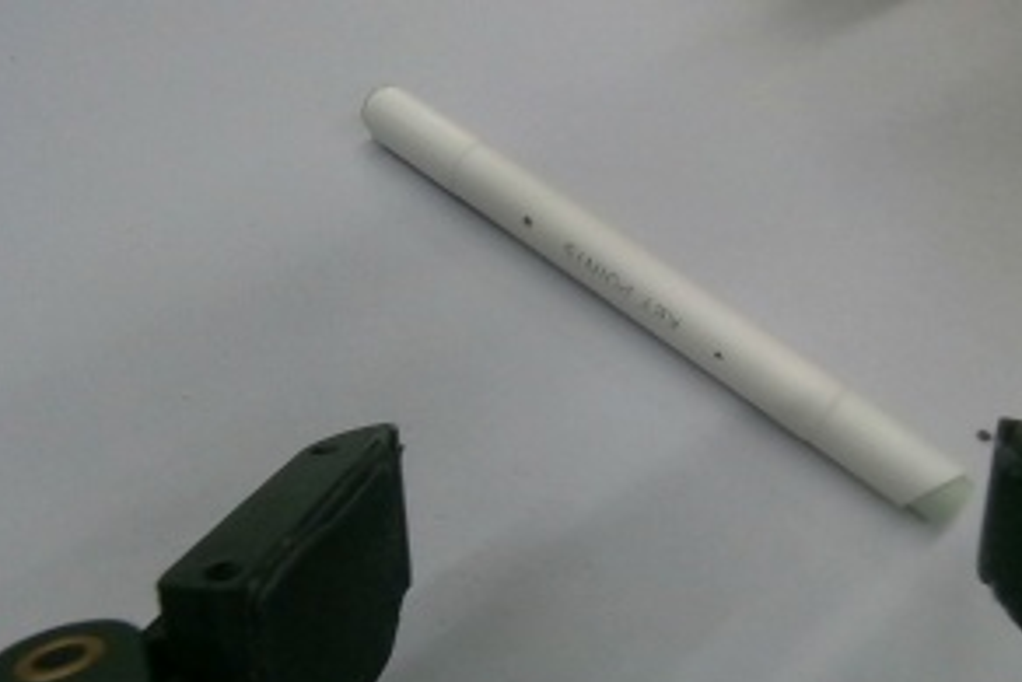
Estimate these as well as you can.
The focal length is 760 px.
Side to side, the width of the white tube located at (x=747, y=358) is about 1.2 cm.
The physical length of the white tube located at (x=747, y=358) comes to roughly 14.5 cm.
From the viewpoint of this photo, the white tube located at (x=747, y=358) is 14.3 cm away.
